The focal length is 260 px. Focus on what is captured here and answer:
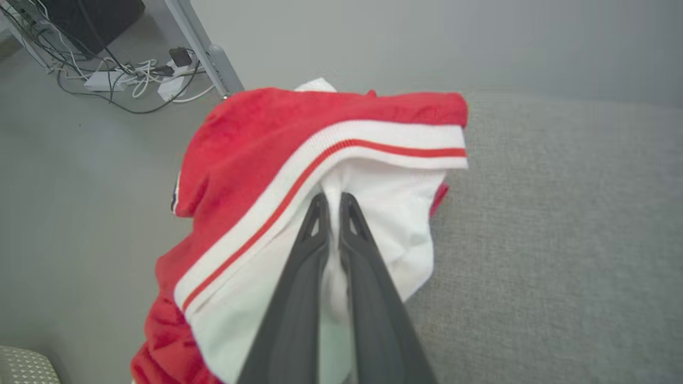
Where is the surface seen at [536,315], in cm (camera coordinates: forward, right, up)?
(12.9, 10.1, -6.8)

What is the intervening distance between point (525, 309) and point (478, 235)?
1.74 inches

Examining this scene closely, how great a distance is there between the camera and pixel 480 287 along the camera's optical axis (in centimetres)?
14.2

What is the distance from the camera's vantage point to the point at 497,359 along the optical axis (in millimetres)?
123

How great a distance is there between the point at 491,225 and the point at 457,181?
1.45 inches

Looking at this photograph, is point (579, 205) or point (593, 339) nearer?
point (593, 339)

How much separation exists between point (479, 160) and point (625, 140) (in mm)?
106

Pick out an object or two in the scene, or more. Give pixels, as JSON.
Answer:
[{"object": "red-and-white garment", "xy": [320, 139]}]

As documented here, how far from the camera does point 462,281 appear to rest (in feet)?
0.48

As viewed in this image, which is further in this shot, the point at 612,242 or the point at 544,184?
the point at 544,184

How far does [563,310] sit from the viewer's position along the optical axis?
0.13 m

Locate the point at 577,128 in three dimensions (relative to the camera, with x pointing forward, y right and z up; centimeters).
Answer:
(18.9, 17.8, 4.2)

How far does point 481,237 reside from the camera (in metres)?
0.16

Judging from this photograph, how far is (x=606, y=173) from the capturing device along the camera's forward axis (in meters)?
0.16

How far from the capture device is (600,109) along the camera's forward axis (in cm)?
19.7

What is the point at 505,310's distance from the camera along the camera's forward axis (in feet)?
0.44

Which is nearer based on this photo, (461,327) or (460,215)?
(461,327)

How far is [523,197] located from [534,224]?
0.02m
